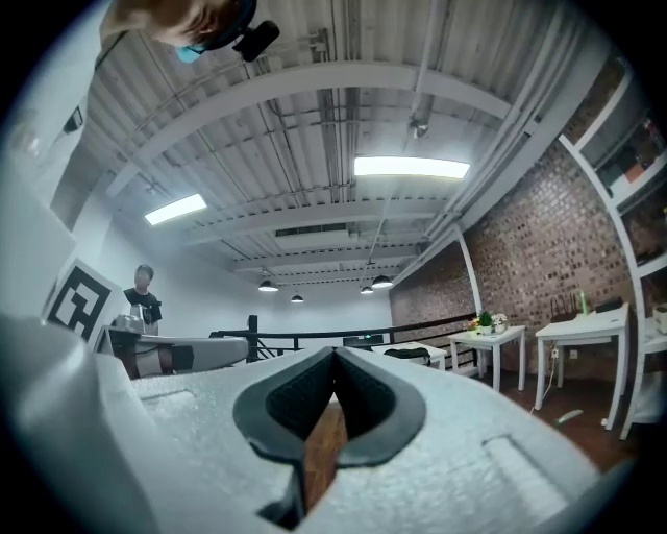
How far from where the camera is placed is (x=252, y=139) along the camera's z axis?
1336mm

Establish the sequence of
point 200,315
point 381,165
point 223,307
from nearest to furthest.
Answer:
point 381,165, point 200,315, point 223,307

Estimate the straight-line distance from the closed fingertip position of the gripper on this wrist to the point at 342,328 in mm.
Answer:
5941

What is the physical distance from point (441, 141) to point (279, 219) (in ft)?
8.541

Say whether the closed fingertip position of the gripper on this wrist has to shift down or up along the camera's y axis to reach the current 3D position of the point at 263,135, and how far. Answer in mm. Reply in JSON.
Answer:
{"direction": "up", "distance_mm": 1497}

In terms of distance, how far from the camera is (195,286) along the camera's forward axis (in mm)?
3091

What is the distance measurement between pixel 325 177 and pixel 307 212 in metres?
0.669

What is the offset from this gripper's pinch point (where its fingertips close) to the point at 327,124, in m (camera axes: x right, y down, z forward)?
(-0.068, -1.540, 1.190)

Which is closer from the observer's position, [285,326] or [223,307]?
[223,307]

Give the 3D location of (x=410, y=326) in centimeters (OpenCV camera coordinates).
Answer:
(111.3, 87.2, 212.6)

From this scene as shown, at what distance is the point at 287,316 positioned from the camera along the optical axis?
582.5 centimetres

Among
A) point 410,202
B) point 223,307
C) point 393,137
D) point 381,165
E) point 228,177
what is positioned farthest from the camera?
point 223,307

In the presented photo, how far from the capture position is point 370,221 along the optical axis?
308.2 centimetres

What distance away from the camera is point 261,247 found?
3868 mm

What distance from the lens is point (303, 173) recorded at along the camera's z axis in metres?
1.918

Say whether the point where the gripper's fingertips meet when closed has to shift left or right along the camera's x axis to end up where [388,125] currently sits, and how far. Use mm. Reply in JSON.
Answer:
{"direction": "right", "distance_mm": 579}

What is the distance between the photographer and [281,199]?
92.59 inches

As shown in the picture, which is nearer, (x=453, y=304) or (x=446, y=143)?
(x=446, y=143)

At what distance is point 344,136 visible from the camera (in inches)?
56.81

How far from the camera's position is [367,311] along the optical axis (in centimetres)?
587.5

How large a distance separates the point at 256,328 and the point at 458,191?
4.696 metres

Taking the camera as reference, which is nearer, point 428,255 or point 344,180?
point 344,180

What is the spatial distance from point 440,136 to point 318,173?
162.2 centimetres

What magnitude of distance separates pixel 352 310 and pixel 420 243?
3.373 metres

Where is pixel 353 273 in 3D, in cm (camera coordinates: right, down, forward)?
(66.5, 20.1, 550.9)

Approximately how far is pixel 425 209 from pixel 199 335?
558.7 cm

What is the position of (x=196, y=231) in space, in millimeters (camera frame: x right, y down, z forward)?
(-2930, -786, 2652)
